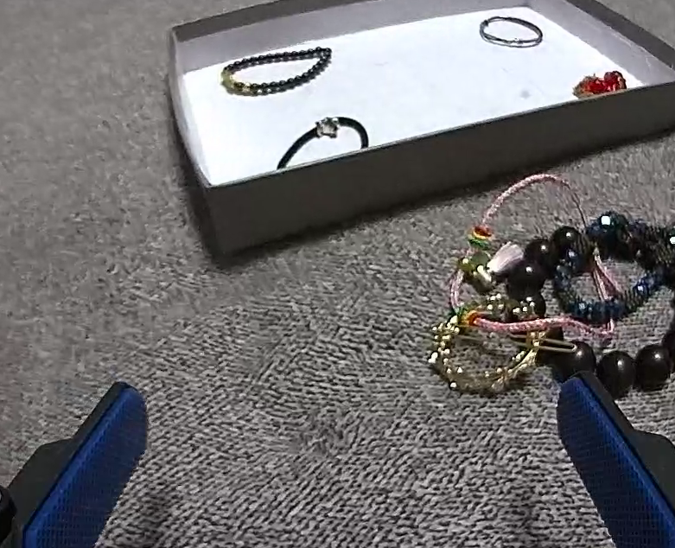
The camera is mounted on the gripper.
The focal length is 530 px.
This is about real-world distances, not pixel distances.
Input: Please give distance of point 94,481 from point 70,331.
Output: 12.3 cm
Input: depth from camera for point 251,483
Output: 14.4 cm
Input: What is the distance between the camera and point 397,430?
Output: 15.7 cm
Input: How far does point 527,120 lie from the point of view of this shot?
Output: 22.0 cm
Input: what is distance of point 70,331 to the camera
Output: 19.1 cm
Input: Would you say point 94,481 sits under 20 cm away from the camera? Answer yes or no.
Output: Yes
